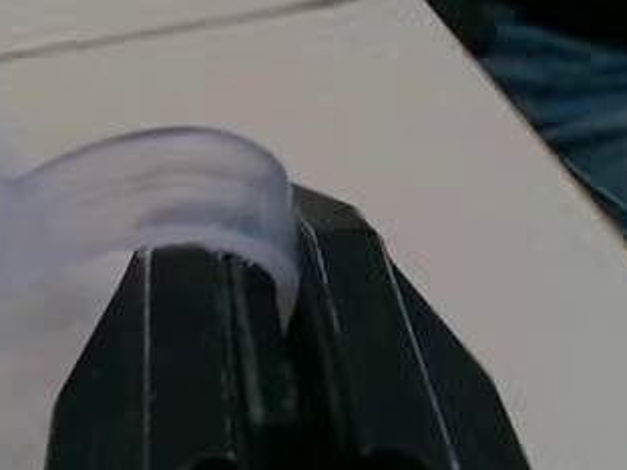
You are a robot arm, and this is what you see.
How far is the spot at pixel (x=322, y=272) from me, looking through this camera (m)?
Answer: 0.071m
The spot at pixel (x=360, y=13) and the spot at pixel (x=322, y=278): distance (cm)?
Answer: 23.3cm
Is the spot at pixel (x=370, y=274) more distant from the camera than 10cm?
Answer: no
